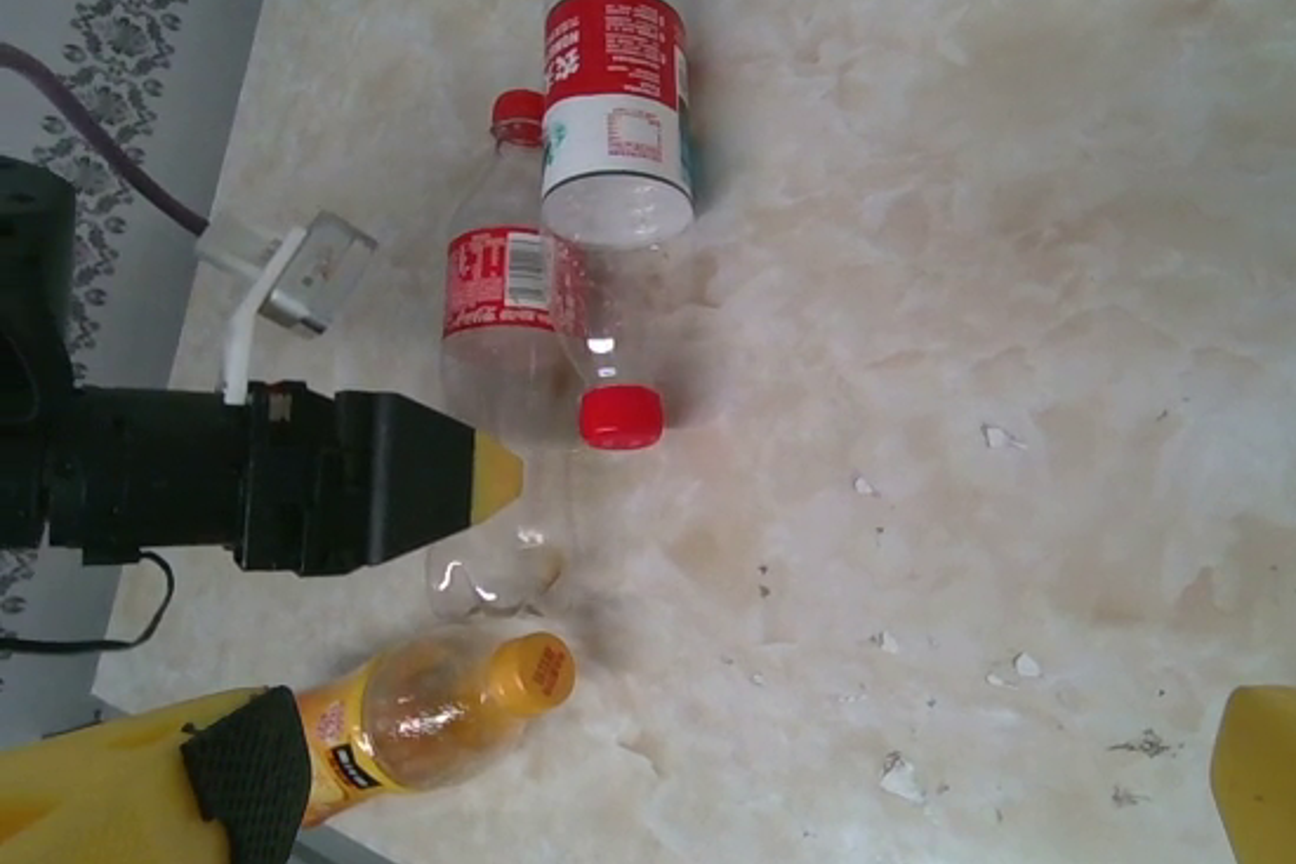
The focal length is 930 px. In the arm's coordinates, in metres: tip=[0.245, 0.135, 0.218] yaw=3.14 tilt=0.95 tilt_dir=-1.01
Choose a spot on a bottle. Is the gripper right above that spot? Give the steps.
Bottle: at (427, 714)
Where the gripper would land: (1207, 695)
Error right in the image ≈ -0.279 m
Error up in the image ≈ -0.007 m
Image right, in the arm's axes = (cos(yaw), sin(yaw)) = (cos(3.14), sin(3.14)) = (-1.000, 0.002)
Image up, in the arm's axes = (-sin(yaw), cos(yaw)) = (-0.002, -1.000)
Move = error right × image right + error up × image up = -0.279 × (-1.000, 0.002) + (-0.007) × (-0.002, -1.000) = (0.279, 0.006) m
Goal = tip + move = (0.245, 0.135) + (0.279, 0.006) = (0.524, 0.141) m
Distance to move = √(0.279² + 0.006²) = 0.279 m
Lined up (within 0.02 m)? 0.279 ≥ 0.02, so no
